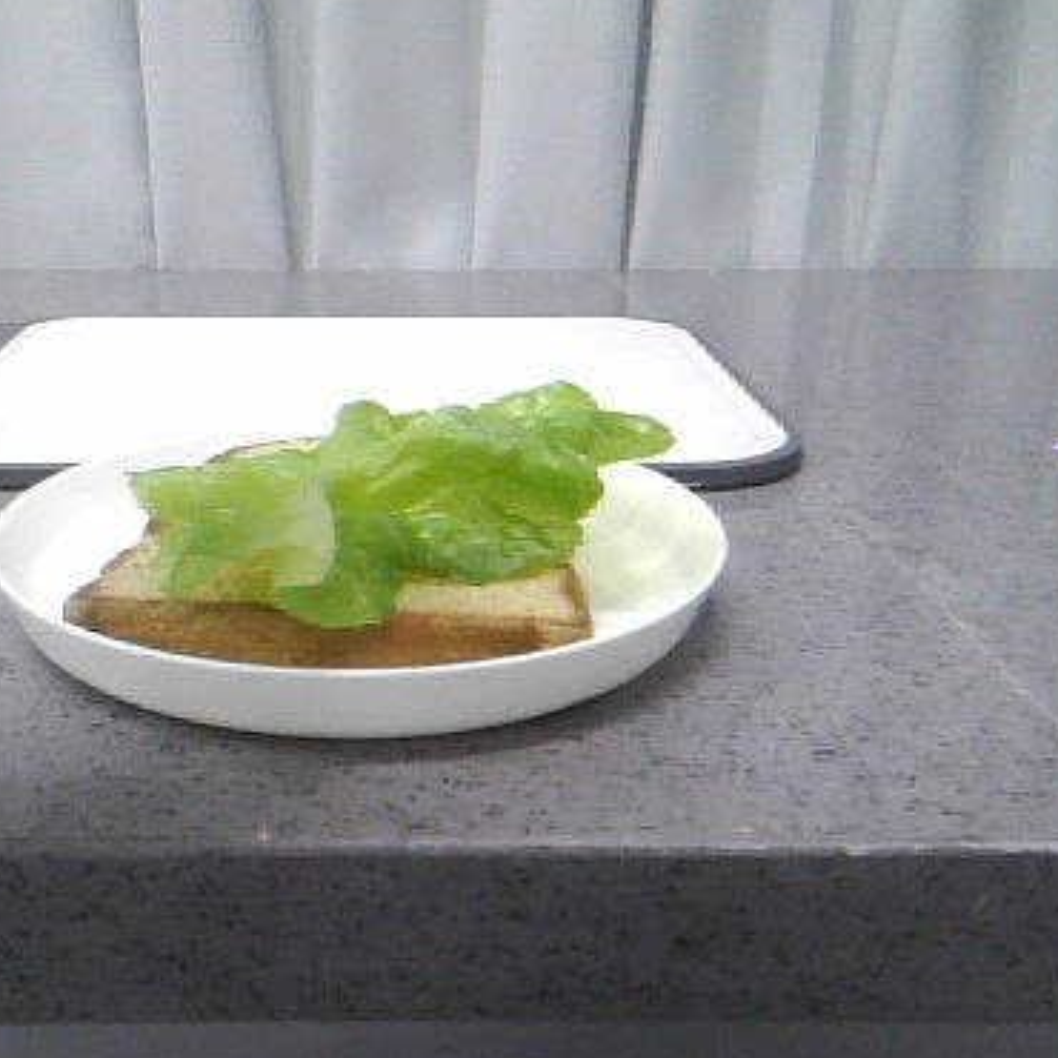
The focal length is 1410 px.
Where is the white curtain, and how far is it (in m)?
(310, 121), 0.832 m
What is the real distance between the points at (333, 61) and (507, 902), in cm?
65.9
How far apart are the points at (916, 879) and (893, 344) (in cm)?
67.5
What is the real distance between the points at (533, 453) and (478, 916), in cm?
11.3
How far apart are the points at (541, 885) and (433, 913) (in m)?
0.021
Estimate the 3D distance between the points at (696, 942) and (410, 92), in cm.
67.2
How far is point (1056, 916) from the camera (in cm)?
26.4
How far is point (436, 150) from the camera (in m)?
0.834
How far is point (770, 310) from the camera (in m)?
0.864
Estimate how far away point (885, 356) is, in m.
0.856
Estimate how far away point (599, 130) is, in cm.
80.8
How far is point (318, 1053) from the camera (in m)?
0.302
